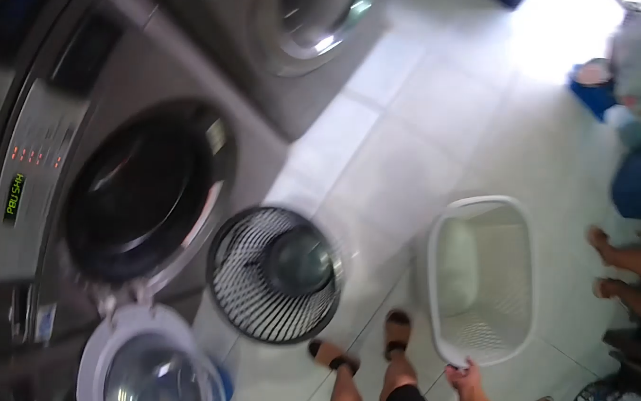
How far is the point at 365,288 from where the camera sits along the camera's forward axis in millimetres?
1092

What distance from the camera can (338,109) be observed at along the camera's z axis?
1.128 metres

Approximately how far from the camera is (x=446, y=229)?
975mm

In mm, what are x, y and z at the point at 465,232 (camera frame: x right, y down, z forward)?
(530, 112, 971)

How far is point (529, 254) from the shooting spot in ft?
2.036

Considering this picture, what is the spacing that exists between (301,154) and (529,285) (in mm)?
922

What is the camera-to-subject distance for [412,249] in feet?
3.492

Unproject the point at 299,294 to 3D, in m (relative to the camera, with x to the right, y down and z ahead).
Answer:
(-0.085, 0.357, 1.067)

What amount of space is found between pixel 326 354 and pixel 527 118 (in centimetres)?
127.5

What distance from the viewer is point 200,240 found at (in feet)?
2.769

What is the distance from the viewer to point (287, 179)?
1.137 m

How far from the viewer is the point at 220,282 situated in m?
0.806

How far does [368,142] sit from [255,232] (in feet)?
1.807

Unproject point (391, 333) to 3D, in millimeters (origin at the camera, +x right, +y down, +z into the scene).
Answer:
(264, 502, 1002)

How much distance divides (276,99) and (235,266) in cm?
53.1

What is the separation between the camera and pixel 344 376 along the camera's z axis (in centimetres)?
88.6

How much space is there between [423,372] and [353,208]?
71.9cm

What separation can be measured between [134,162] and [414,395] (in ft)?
3.653
